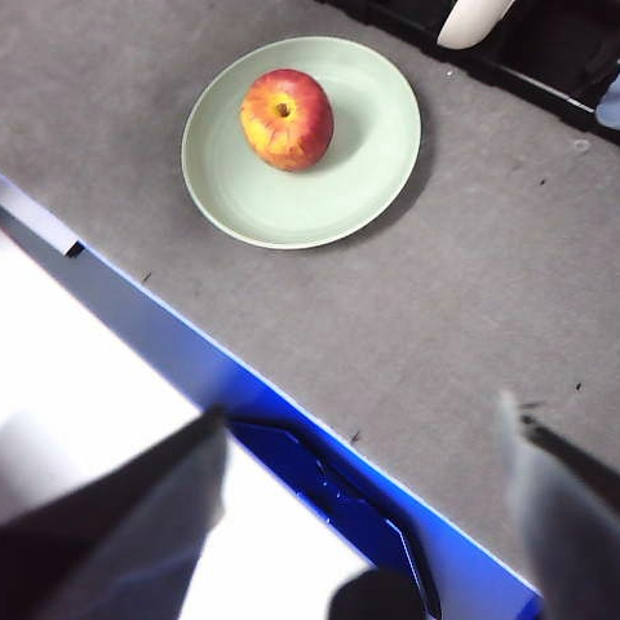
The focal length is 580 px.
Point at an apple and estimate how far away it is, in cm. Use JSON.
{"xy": [287, 119], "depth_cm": 43.9}
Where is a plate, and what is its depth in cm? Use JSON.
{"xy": [270, 207], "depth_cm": 48.4}
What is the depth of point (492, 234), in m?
0.459
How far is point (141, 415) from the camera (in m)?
0.446
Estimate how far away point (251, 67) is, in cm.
51.2
